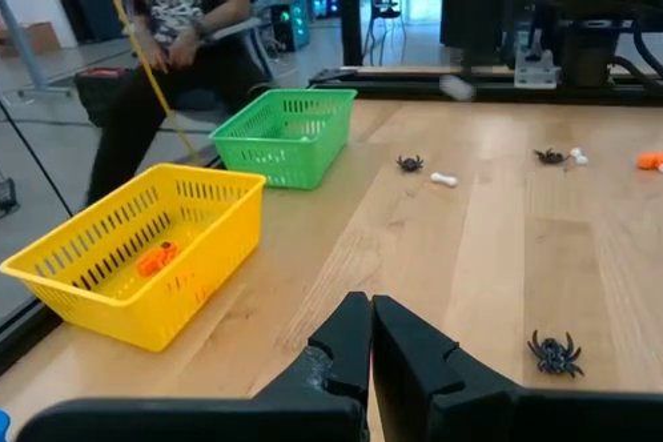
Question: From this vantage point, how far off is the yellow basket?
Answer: 370 millimeters.

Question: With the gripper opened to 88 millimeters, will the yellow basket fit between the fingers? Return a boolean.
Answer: False

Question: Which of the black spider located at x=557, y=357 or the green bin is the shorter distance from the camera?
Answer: The black spider.

